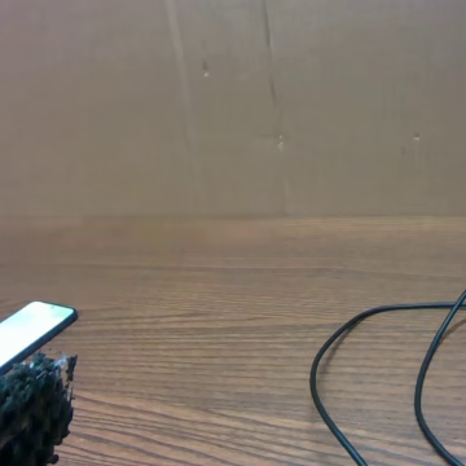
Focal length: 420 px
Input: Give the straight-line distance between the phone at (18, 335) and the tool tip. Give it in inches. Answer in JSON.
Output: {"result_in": 17.2}
